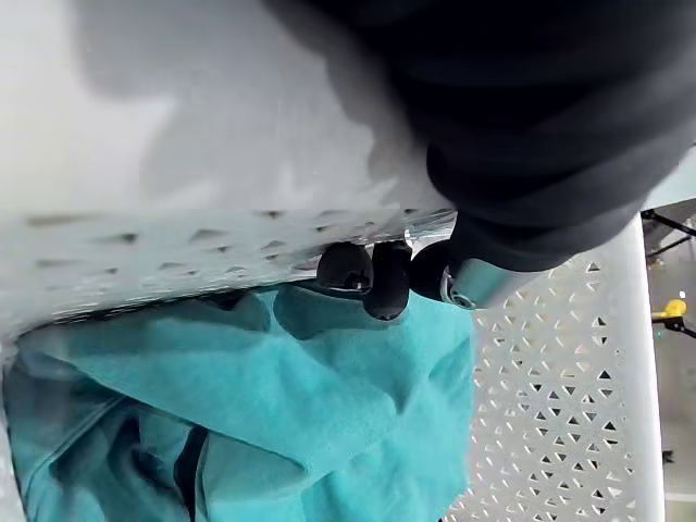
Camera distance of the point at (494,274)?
~0.080 m.
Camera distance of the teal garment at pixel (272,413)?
~0.114 m.
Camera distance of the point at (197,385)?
~0.109 m.
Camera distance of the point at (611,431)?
~0.173 m.
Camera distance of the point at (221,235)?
~0.064 m.
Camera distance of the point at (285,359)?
~0.120 m.
